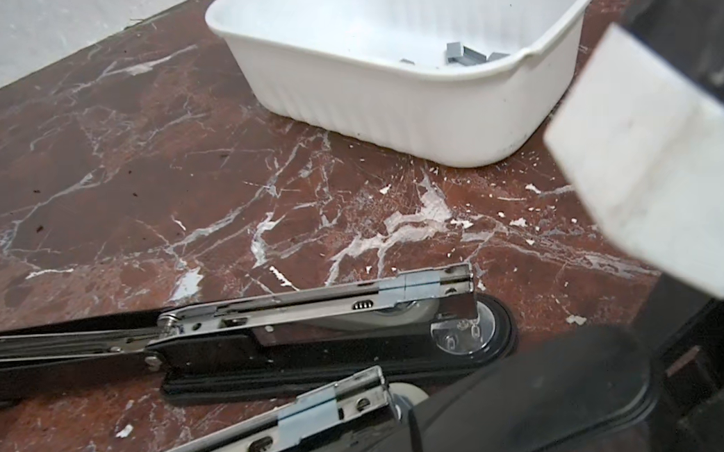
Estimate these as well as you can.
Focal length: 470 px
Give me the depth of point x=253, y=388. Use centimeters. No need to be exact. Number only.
21

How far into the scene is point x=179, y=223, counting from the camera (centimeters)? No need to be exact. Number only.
32

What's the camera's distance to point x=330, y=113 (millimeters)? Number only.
330

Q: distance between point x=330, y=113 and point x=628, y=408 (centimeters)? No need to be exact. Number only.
27

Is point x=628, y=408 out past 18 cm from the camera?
no

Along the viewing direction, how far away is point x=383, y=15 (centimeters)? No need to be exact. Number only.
44

